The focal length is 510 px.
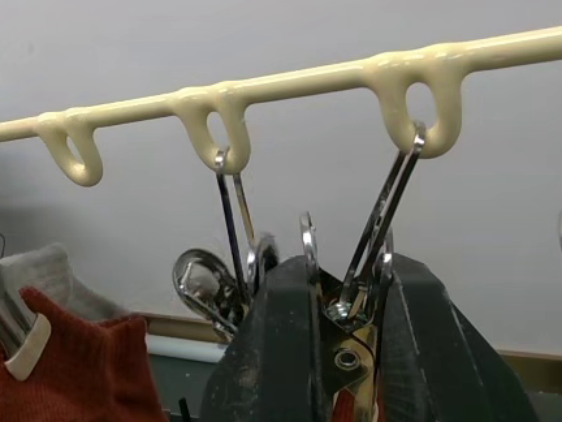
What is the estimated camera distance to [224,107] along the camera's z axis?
111mm

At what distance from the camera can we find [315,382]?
64 mm

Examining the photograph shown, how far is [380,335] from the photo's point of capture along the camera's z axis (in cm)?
9.4

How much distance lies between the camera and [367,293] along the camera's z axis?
0.10 meters

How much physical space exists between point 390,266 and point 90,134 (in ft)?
0.29

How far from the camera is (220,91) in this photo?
0.11 meters

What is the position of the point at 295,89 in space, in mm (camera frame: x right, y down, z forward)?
(3, -25, 106)

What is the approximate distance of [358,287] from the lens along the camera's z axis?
0.10 m

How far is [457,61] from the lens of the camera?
3.51 inches

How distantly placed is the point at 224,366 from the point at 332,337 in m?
0.03

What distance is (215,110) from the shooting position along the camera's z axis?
0.372 ft

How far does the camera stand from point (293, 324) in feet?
0.24

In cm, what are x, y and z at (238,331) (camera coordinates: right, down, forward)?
(-0.6, 1.8, 7.7)

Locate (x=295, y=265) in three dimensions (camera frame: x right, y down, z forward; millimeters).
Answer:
(3, 10, 91)
